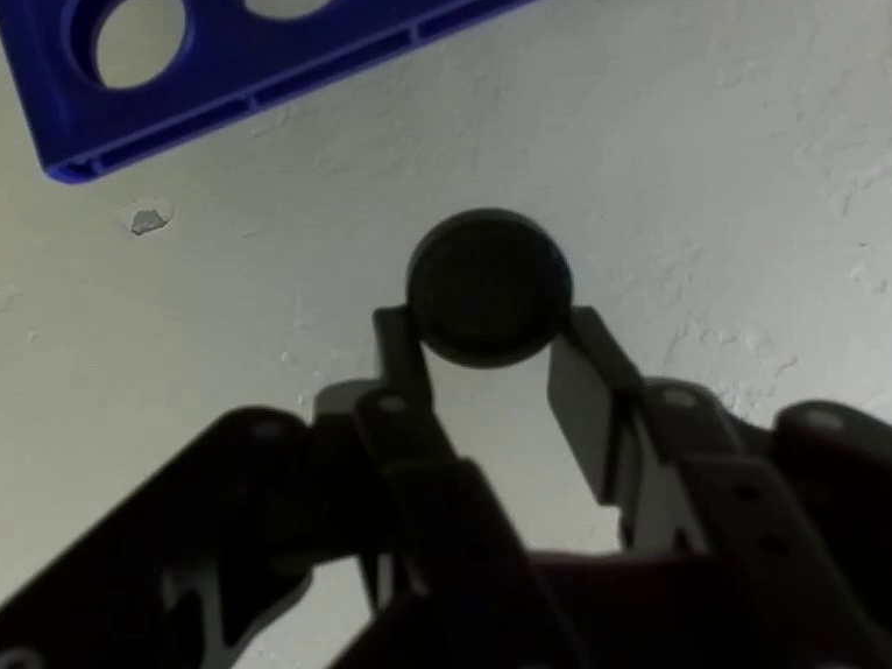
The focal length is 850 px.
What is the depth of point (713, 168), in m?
0.313
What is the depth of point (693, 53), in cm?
31.9
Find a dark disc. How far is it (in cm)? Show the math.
Pixel: (489, 284)
Edge pixels: (406, 288), (572, 288)
Apparent size = 572 - 406 = 166 px
True size ~ 3.2 cm
Distance from the camera = focal length * true size / apparent size = 850 * 3.2 / 166 = 16.4 cm
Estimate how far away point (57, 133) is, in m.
0.170
